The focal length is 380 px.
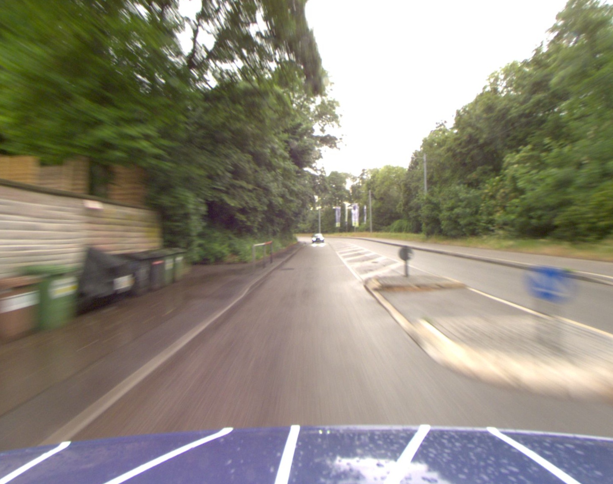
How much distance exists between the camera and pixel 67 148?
881 cm

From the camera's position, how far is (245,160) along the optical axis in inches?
818

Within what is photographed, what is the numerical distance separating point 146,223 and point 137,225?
1.99 feet

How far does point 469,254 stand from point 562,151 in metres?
7.63

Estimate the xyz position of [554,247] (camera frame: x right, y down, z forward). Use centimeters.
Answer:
(1164, 21, 1839)

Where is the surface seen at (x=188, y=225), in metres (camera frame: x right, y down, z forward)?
(-4.06, -0.57, 12.97)

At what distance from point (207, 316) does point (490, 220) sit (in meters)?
24.2

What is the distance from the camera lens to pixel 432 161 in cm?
4475

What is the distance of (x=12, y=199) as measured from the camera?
19.9 feet

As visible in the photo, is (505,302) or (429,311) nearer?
(429,311)

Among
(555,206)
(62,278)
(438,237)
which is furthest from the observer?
(438,237)

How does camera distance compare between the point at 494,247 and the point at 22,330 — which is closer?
the point at 22,330

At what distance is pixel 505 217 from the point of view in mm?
23315

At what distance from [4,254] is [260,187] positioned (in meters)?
18.5

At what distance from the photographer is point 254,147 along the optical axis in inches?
853

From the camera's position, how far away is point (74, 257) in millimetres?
7603

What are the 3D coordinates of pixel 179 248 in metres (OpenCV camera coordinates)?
(-4.65, 0.24, 13.88)

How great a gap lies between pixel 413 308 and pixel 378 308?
0.74m

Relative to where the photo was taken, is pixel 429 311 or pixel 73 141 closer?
pixel 429 311

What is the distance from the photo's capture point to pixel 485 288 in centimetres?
1108

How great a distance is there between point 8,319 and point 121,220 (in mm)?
4547

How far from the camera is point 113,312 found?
8211 millimetres

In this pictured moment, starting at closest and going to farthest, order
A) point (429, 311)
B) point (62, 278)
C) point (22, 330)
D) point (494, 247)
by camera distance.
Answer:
point (22, 330) → point (62, 278) → point (429, 311) → point (494, 247)
